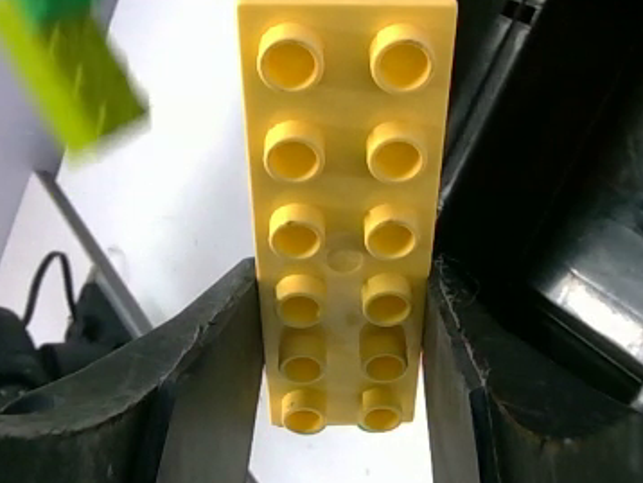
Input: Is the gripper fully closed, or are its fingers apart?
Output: Open, with its fingers apart
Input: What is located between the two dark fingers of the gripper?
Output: A yellow studded toy brick is between the two gripper fingers.
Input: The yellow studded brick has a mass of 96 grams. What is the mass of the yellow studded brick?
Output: 96 grams
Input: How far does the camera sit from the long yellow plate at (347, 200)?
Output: about 11.8 centimeters
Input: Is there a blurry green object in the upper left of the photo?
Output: Yes, a blurry green object is visible in the upper left.
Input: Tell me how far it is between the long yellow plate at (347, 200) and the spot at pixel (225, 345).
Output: about 3.1 centimeters
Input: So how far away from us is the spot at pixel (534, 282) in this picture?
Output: about 34.0 centimeters
